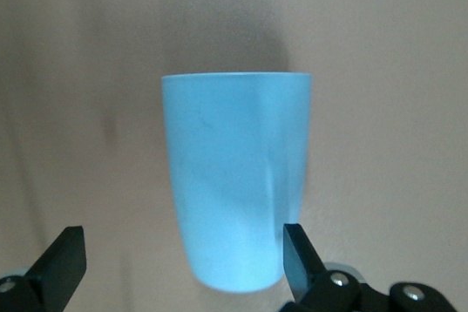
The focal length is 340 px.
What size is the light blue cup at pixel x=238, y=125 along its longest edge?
10.5 centimeters
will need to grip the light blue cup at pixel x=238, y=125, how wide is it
7.0 centimeters
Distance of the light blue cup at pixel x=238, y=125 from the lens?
14.8 centimeters
